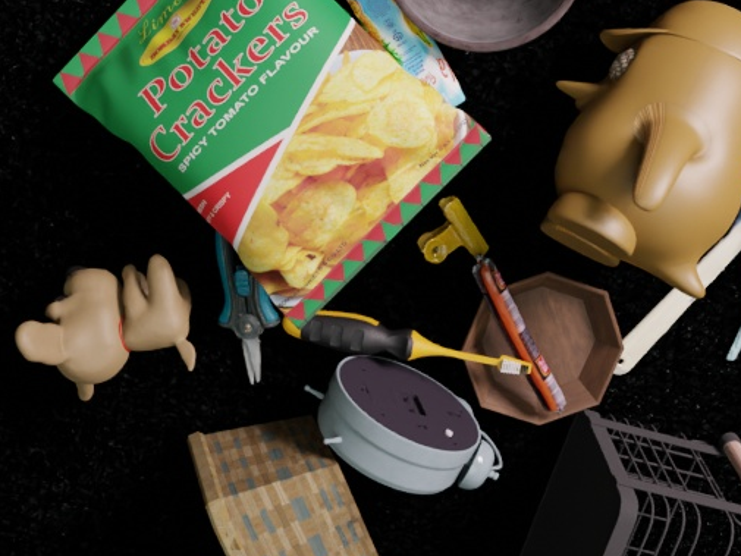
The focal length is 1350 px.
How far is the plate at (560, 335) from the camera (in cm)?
107.7
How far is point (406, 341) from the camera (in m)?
1.030
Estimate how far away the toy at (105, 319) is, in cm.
100.0
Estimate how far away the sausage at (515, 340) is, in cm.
104.7
